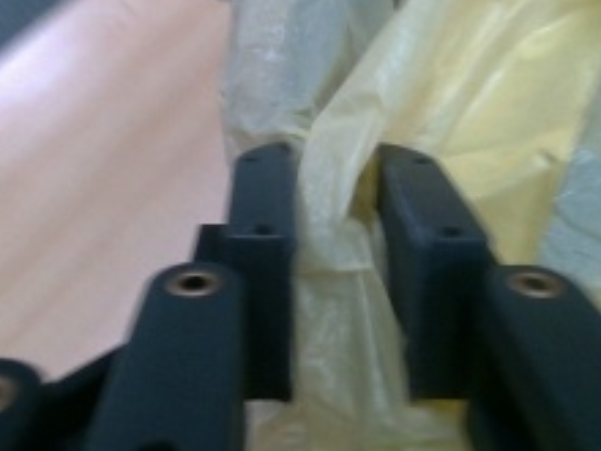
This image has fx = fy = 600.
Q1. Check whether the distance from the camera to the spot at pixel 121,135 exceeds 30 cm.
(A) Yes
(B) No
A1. A

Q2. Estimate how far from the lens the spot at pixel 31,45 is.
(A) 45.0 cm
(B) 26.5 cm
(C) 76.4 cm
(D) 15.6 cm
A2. A

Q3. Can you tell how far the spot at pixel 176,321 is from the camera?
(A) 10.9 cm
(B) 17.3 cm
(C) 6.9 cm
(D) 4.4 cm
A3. C

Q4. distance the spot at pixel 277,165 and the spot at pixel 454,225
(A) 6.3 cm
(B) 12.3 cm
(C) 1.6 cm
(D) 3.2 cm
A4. D

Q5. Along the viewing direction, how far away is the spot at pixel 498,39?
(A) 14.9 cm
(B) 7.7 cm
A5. A

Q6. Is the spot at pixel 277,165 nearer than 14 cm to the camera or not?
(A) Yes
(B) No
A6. A

